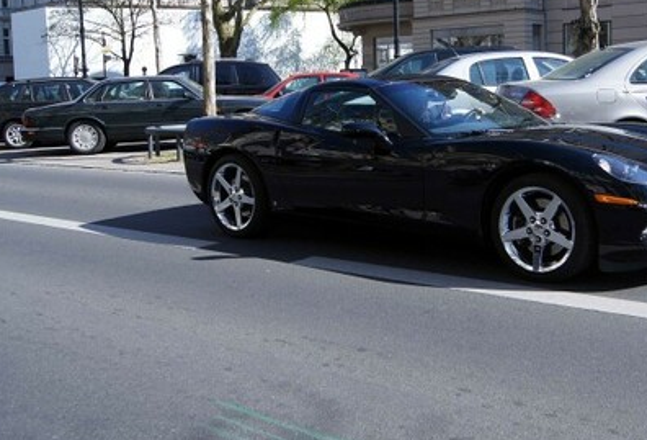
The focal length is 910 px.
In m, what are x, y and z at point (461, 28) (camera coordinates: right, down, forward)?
(6.04, -8.37, 39.41)

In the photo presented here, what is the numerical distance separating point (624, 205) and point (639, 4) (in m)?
32.6

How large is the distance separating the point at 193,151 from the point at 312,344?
3.64 meters

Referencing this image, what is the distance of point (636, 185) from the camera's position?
539cm

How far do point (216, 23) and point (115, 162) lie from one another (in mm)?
12956

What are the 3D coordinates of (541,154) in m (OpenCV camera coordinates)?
(1.39, -0.42, 5.74)

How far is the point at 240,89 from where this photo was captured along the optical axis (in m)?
21.9

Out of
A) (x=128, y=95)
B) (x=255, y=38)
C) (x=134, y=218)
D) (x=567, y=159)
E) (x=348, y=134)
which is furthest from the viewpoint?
(x=255, y=38)

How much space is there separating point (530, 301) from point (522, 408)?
5.42ft

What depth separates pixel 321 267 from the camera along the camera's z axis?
6.88 m

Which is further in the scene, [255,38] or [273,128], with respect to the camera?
[255,38]

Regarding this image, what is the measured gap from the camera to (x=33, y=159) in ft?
60.8

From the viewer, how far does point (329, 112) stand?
730cm

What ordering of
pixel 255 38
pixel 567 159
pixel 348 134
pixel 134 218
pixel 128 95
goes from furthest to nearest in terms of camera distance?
pixel 255 38 → pixel 128 95 → pixel 134 218 → pixel 348 134 → pixel 567 159

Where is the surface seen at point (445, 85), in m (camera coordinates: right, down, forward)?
(0.95, -1.05, 7.08)

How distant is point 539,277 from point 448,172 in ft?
3.10

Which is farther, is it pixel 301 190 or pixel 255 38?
pixel 255 38

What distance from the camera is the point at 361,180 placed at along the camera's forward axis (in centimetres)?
681

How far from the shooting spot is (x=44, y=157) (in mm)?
18861

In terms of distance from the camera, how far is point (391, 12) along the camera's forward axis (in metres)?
40.3

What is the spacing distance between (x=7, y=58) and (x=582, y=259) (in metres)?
70.7

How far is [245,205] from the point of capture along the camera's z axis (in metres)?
7.92

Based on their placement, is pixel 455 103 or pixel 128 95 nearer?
pixel 455 103
